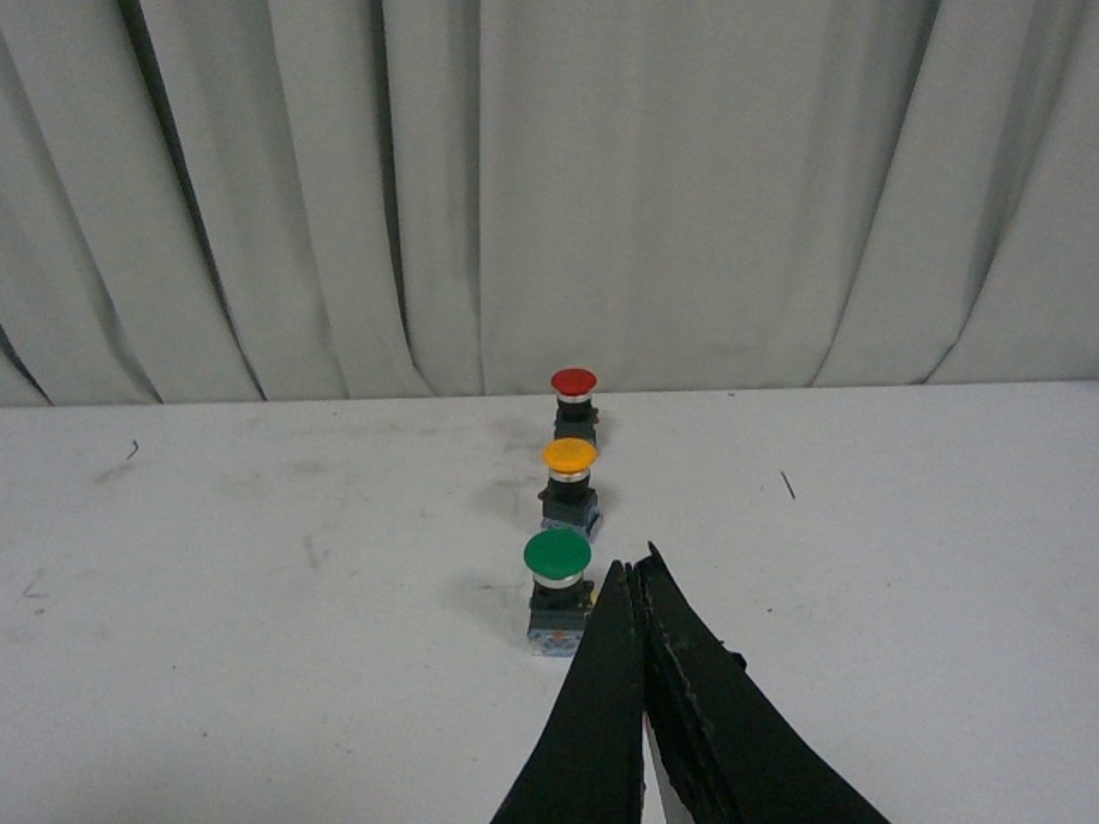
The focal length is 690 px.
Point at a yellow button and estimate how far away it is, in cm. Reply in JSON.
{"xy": [567, 455], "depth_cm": 46.9}
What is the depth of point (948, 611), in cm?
43.8
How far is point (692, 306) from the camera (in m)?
0.629
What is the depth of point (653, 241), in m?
0.590
